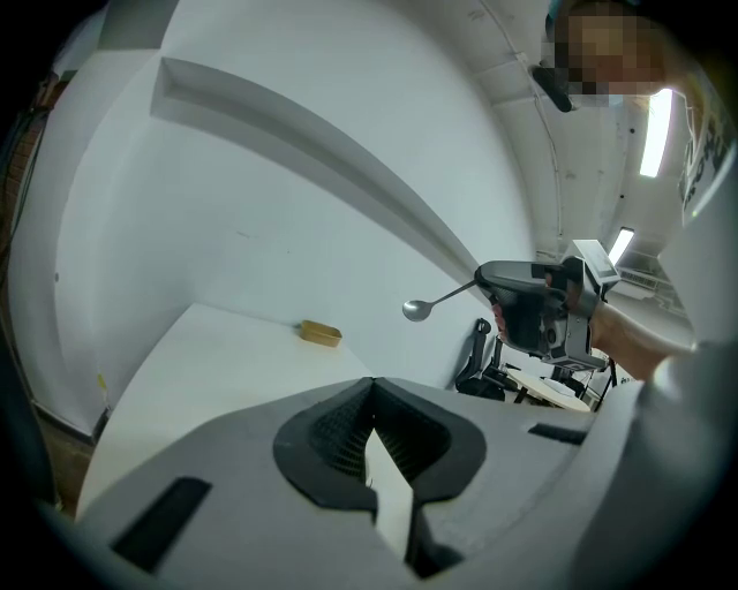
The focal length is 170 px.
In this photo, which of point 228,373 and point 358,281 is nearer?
point 228,373

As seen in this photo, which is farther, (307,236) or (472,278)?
(472,278)

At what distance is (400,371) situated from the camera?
123.2 centimetres

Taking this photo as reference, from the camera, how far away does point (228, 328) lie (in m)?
0.447

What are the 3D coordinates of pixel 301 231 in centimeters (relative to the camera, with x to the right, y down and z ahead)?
(-27.0, -24.6, 62.9)

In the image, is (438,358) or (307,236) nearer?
(307,236)

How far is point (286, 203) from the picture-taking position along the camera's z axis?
570mm

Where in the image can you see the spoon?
[421,309]

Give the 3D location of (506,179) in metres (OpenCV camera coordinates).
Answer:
(1.418, -1.201, 1.341)

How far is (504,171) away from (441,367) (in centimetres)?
213.0

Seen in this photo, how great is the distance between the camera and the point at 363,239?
0.794m

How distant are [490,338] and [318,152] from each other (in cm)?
313.9

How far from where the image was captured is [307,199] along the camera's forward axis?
609 mm

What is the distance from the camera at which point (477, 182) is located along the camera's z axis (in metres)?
1.011

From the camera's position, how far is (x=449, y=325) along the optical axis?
1484mm

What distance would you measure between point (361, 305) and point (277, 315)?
402 mm

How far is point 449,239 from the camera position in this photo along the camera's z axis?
1.028 metres

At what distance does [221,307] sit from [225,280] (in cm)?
10.0
